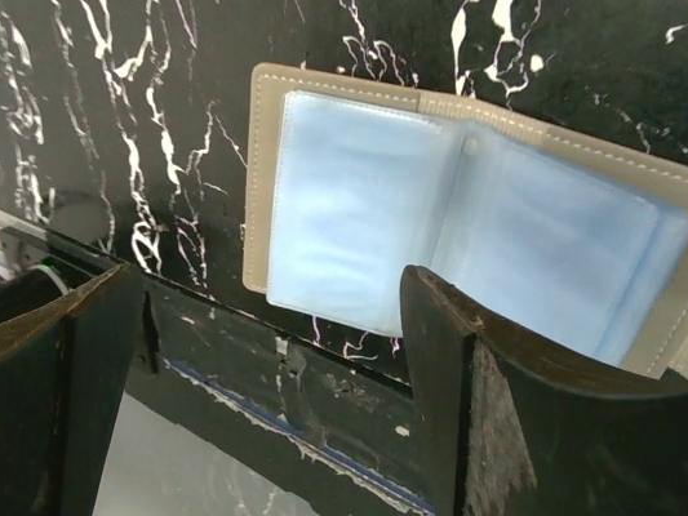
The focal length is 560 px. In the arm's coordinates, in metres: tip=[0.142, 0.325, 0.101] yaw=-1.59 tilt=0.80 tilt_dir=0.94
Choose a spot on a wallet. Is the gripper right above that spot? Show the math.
Wallet: at (473, 226)
Where the gripper would land: (399, 196)
Error right in the picture ≈ 0.024 m
Error up in the picture ≈ -0.008 m
Picture right, in the arm's axes = (cos(yaw), sin(yaw)) = (cos(-1.59), sin(-1.59)) = (-0.019, -1.000)
Picture up, in the arm's axes = (-sin(yaw), cos(yaw)) = (1.000, -0.019)
Move = error right · picture right + error up · picture up = 0.024 · (-0.019, -1.000) + (-0.008) · (1.000, -0.019) = (-0.008, -0.024) m
Goal = tip + move = (0.142, 0.325) + (-0.008, -0.024) = (0.134, 0.301) m
Distance to move = √((-0.008)² + (-0.024)²) = 0.025 m
Lined up (within 0.02 m)? 0.025 ≥ 0.02, so no
